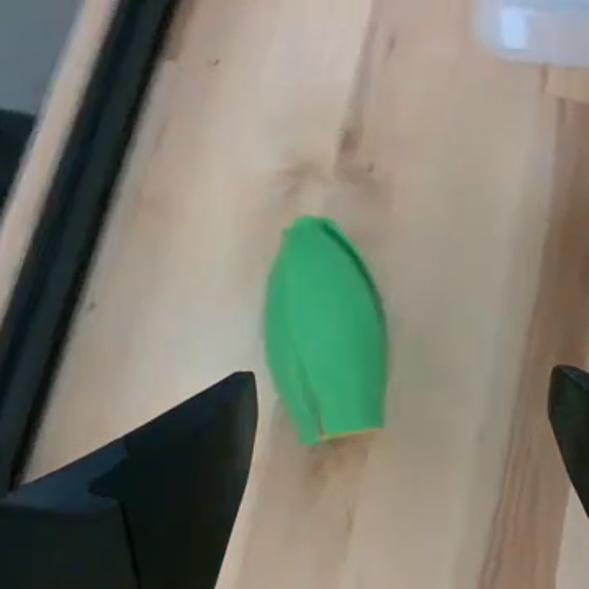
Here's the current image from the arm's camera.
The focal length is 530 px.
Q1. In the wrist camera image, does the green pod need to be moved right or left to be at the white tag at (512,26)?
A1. Right.

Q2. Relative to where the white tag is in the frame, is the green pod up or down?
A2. Down.

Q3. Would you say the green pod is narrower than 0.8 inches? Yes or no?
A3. No.

